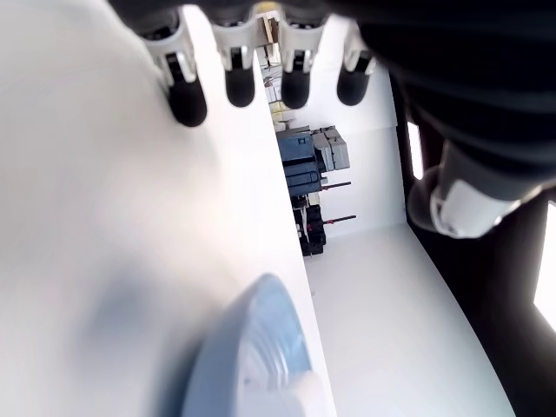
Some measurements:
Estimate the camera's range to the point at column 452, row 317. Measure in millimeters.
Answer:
Approx. 3049 mm.
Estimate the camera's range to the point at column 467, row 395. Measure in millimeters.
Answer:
Approx. 2444 mm.
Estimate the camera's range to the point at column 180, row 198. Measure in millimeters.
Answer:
Approx. 130 mm.
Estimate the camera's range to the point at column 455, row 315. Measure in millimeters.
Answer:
Approx. 3049 mm.
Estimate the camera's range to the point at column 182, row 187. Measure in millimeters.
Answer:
Approx. 133 mm.
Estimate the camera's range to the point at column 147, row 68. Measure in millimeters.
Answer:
Approx. 112 mm.
